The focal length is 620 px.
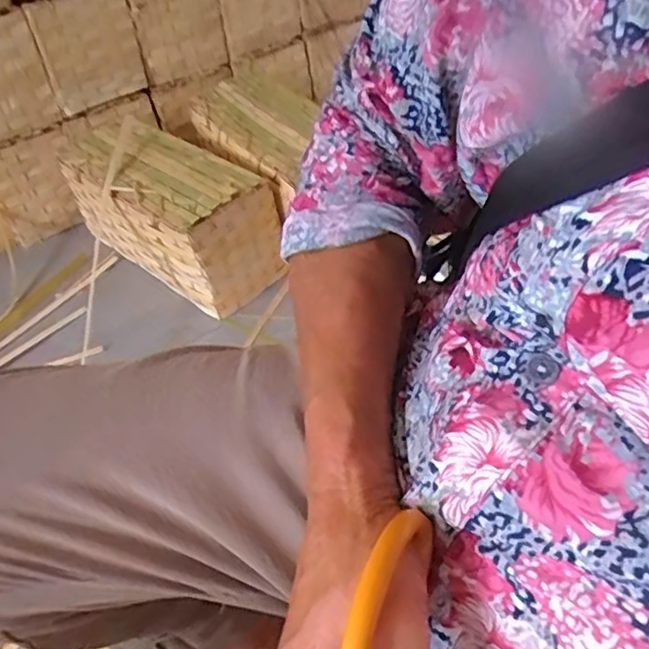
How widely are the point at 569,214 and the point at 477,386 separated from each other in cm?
7.7

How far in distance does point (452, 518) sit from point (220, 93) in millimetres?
1111

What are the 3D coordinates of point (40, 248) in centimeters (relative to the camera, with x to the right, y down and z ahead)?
(-60.6, -16.2, 131.5)

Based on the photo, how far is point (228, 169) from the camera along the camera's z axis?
1.017 metres

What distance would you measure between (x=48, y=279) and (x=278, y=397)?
1023mm

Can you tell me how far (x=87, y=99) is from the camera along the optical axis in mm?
1182

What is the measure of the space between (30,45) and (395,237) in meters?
1.013

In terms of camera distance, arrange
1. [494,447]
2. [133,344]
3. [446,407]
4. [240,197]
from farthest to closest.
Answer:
[133,344] → [240,197] → [446,407] → [494,447]

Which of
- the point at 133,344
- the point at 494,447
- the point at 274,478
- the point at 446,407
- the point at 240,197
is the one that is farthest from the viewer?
the point at 133,344

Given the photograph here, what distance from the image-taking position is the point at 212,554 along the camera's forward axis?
1.043 ft

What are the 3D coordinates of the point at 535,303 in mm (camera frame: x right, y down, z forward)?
(73, -7, 214)

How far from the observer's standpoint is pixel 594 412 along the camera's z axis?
22.3cm

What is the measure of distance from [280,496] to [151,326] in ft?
2.870

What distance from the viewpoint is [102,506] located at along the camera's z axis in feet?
1.003

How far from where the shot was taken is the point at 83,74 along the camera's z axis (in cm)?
115.2

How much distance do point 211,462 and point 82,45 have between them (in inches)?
41.69

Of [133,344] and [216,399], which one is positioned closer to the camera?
[216,399]

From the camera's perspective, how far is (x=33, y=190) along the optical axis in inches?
46.65

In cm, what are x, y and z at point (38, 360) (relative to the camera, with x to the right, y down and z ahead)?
(-50.0, 6.2, 107.9)

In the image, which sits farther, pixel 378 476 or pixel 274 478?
pixel 274 478

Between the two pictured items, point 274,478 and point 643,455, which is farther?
point 274,478

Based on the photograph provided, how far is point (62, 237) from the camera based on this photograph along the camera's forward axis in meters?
1.292

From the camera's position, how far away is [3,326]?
1.124 metres
